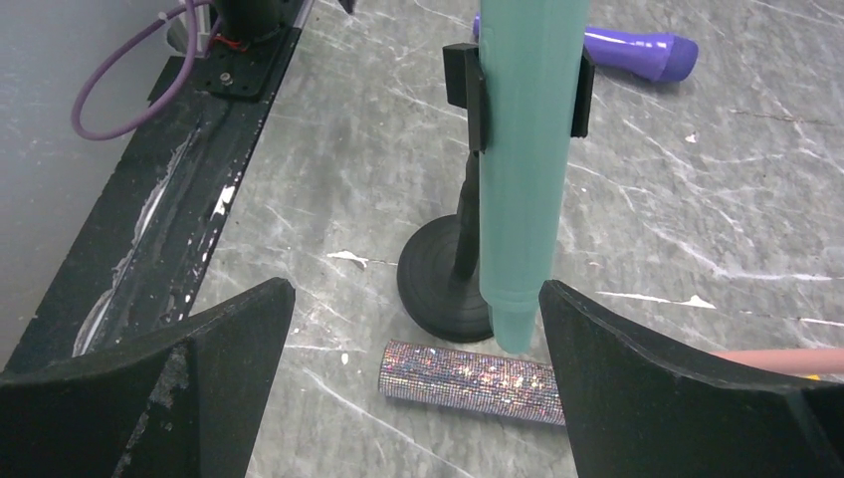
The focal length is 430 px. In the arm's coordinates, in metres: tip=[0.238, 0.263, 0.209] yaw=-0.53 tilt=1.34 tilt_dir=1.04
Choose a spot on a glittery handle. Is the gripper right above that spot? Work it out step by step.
Glittery handle: pixel (476, 382)
Where the gripper would land: (416, 373)
Gap right in the image ≈ 0.041 m
Gap up in the image ≈ -0.005 m
Image right, in the arm's axes = (cos(yaw), sin(yaw)) = (cos(-0.53), sin(-0.53)) = (0.863, -0.506)
Image up, in the arm's axes = (-sin(yaw), cos(yaw)) = (0.506, 0.863)
Move = gap right × image right + gap up × image up = 0.041 × (0.863, -0.506) + (-0.005) × (0.506, 0.863) = (0.033, -0.025) m
New position = tip + move = (0.238, 0.263) + (0.033, -0.025) = (0.271, 0.238) m
Length of the move = √(0.033² + (-0.025)²) = 0.041 m
Lined up (within 0.02 m)? 0.041 ≥ 0.02, so no
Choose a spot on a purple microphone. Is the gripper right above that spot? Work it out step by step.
Purple microphone: pixel (658, 55)
Where the gripper would land: (416, 373)
Gap right in the image ≈ 0.239 m
Gap up in the image ≈ 0.314 m
Image right, in the arm's axes = (cos(yaw), sin(yaw)) = (cos(-0.53), sin(-0.53)) = (0.863, -0.506)
Image up, in the arm's axes = (-sin(yaw), cos(yaw)) = (0.506, 0.863)
Move = gap right × image right + gap up × image up = 0.239 × (0.863, -0.506) + 0.314 × (0.506, 0.863) = (0.365, 0.150) m
New position = tip + move = (0.238, 0.263) + (0.365, 0.150) = (0.603, 0.413) m
Length of the move = √(0.365² + 0.150²) = 0.395 m
Lined up (within 0.02 m)? 0.395 ≥ 0.02, so no
